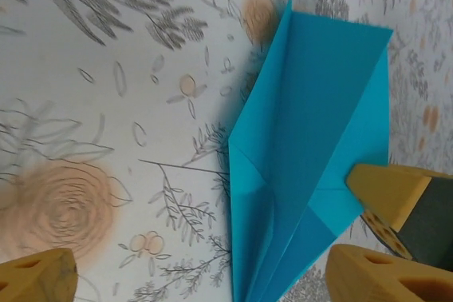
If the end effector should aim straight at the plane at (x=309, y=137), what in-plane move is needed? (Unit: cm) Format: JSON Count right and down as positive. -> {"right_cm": 5.9, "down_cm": -0.3}
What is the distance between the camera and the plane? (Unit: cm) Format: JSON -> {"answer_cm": 16.8}
